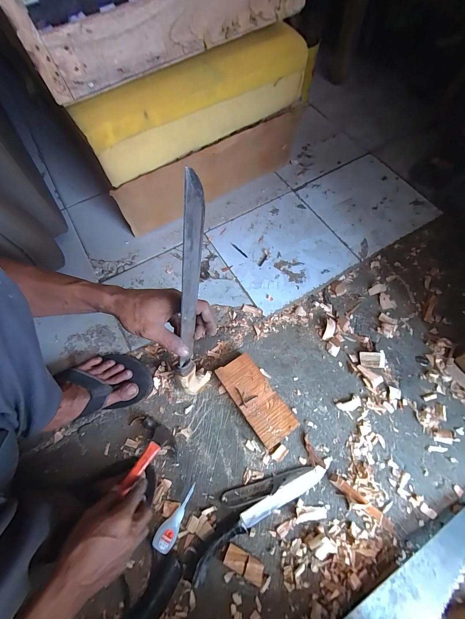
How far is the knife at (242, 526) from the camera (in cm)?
47.0
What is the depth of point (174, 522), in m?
0.47
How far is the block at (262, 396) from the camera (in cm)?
55.3
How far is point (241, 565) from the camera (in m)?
0.43
